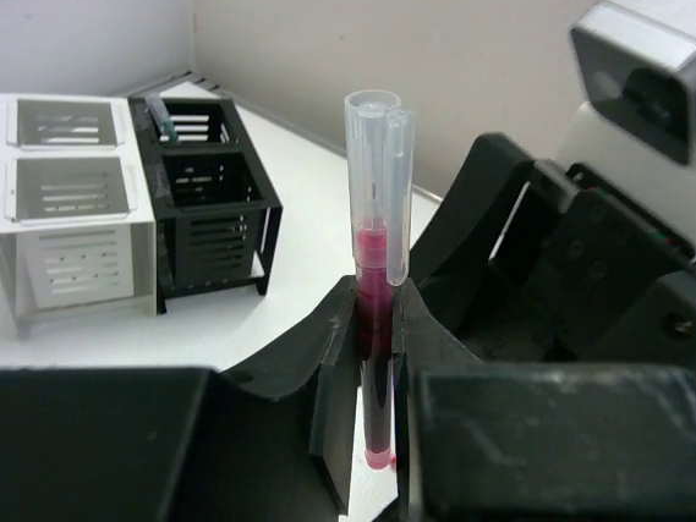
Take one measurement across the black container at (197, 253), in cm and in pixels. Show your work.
Physical size: about 21.0 cm
Edges: (198, 99), (224, 288)
Size in the image = sqrt((224 - 198)^2 + (288 - 99)^2) = 191 px
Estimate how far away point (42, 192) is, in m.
0.409
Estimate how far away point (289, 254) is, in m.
0.574
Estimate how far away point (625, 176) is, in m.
0.147
